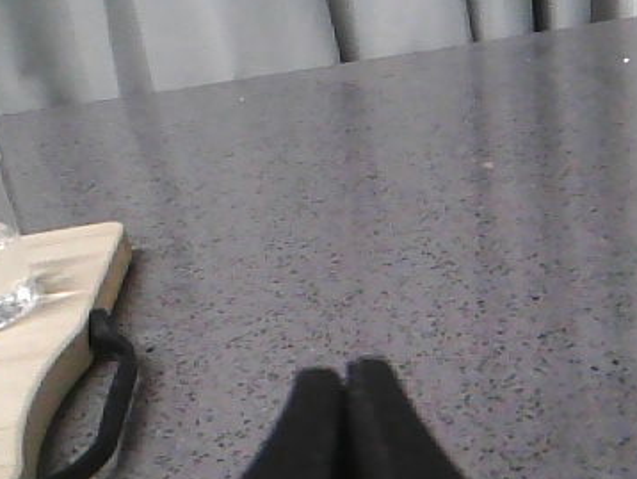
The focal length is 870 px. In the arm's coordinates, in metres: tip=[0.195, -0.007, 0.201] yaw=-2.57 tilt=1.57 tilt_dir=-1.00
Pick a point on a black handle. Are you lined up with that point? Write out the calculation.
Black handle: pixel (114, 426)
Where the gripper would land if it went straight down: below the picture
Error right in the picture ≈ -0.083 m
Error up in the picture ≈ 0.130 m
Picture right, in the arm's axes = (cos(yaw), sin(yaw)) = (cos(-2.57), sin(-2.57)) = (-0.841, -0.541)
Picture up, in the arm's axes = (-sin(yaw), cos(yaw)) = (0.541, -0.841)
Move = error right × picture right + error up × picture up = -0.083 × (-0.841, -0.541) + 0.130 × (0.541, -0.841) = (0.140, -0.064) m
New position = tip + move = (0.195, -0.007) + (0.140, -0.064) = (0.335, -0.071) m
Distance to move = √(0.140² + (-0.064)²) = 0.154 m
Lined up (within 0.02 m)? 0.154 ≥ 0.02, so no
